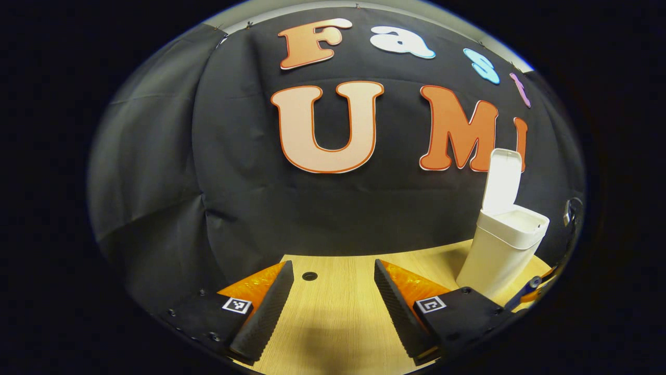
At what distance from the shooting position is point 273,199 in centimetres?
58.2

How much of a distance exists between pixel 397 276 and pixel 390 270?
0.011m

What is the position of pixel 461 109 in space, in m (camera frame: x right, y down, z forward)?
(0.430, -0.307, 0.367)

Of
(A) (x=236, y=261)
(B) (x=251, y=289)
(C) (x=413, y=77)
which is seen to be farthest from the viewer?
(A) (x=236, y=261)

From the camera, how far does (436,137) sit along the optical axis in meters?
0.427

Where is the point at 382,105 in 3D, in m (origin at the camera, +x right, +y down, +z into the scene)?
(0.150, -0.291, 0.428)

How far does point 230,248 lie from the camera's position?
518 millimetres

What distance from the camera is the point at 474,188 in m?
0.476

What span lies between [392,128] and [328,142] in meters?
0.205

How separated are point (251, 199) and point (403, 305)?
592 millimetres

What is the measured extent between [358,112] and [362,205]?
0.342 metres

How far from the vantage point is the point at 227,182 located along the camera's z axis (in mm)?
479

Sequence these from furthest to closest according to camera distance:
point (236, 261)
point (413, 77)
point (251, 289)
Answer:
point (236, 261) > point (413, 77) > point (251, 289)

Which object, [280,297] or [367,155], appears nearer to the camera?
[280,297]

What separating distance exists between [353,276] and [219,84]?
92.7cm

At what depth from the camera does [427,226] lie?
0.565 metres

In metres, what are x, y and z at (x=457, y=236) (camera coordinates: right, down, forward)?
(0.571, 0.239, 0.577)

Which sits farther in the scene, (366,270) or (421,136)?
(366,270)

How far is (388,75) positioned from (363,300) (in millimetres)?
815

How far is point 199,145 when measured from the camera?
0.378m

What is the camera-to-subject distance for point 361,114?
446mm

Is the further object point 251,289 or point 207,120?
point 207,120

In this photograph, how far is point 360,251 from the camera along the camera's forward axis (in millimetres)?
638
